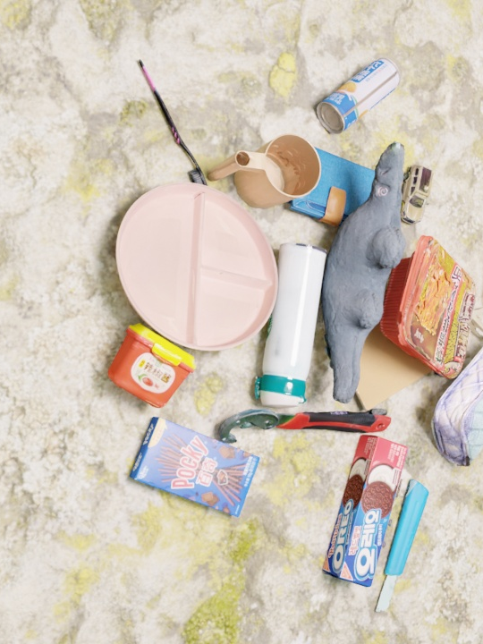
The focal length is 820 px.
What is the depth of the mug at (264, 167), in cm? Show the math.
Edges: (210, 180), (310, 144)
True size ≈ 14.2 cm
Apparent size = sqrt((310 - 210)^2 + (180 - 144)^2) = 106 px
Distance = focal length * true size / apparent size = 820 * 14.2 / 106 = 109.8 cm
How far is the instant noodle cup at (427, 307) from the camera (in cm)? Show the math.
Edges: (435, 239), (415, 358)
True size ≈ 17.4 cm
Apparent size = sqrt((435 - 415)^2 + (358 - 239)^2) = 121 px
Distance = focal length * true size / apparent size = 820 * 17.4 / 121 = 117.9 cm
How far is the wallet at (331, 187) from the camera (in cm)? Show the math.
Edges: (315, 149), (374, 172)
True size ≈ 9.3 cm
Apparent size = sqrt((374 - 315)^2 + (172 - 149)^2) = 63 px
Distance = focal length * true size / apparent size = 820 * 9.3 / 63 = 121.0 cm
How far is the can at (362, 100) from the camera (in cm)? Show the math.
Edges: (321, 125), (395, 65)
True size ≈ 14.1 cm
Apparent size = sqrt((395 - 321)^2 + (125 - 65)^2) = 95 px
Distance = focal length * true size / apparent size = 820 * 14.1 / 95 = 121.7 cm
